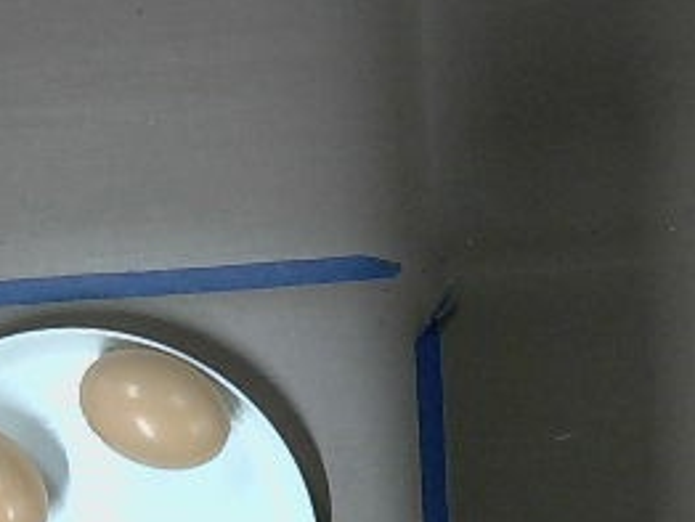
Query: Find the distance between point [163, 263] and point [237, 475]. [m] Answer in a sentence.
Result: The estimated distance from point [237, 475] to point [163, 263] is 0.089 meters.
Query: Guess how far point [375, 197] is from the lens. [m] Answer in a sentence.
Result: Point [375, 197] sits 0.468 meters from the camera.
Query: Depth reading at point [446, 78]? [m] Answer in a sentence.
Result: Point [446, 78] appears at a camera distance of 0.461 meters.
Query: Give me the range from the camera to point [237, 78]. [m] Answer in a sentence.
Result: Along the camera's viewing axis, point [237, 78] is 0.461 meters out.
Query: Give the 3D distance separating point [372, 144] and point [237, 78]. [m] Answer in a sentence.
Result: In the real scene, point [372, 144] and point [237, 78] are separated by 0.056 meters, point to point.
